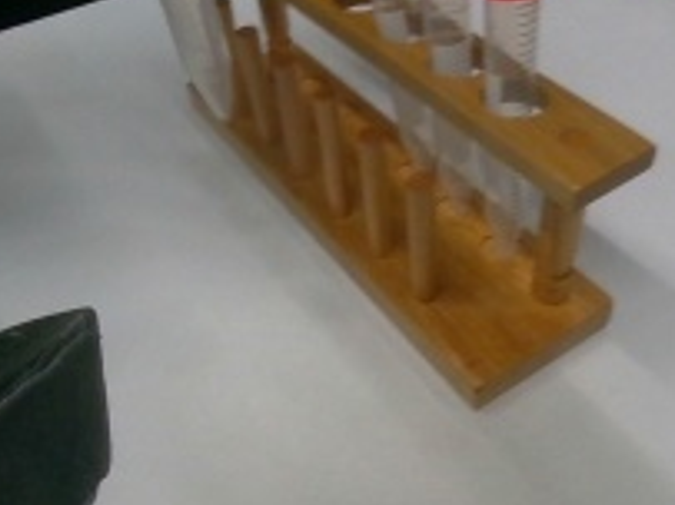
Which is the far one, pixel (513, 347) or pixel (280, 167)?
Pixel (280, 167).
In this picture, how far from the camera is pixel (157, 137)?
Roughly 15.4 inches.
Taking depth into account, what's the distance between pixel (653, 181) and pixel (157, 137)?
Roughly 9.8 inches.
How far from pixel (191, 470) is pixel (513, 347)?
Roughly 4.7 inches.
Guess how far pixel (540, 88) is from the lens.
Roughly 9.4 inches.
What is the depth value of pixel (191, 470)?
Roughly 9.7 inches.
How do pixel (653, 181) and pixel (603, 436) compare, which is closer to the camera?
Pixel (603, 436).
